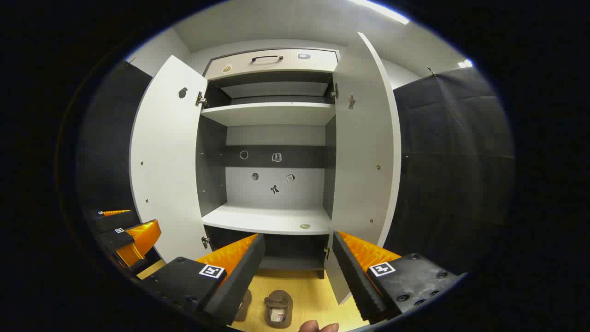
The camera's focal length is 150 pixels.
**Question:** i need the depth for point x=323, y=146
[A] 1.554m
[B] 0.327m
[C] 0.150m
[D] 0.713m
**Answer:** D

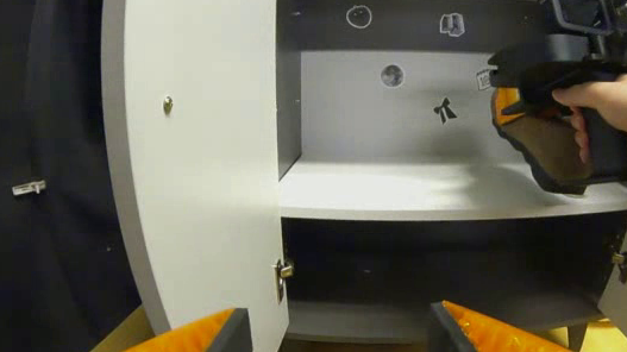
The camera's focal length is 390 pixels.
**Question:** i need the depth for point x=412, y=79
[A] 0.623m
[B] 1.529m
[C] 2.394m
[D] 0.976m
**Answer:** A

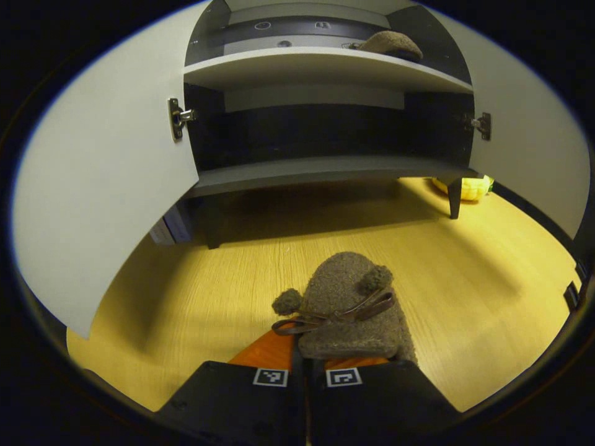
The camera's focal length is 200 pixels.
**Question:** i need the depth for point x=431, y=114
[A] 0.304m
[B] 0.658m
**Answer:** A

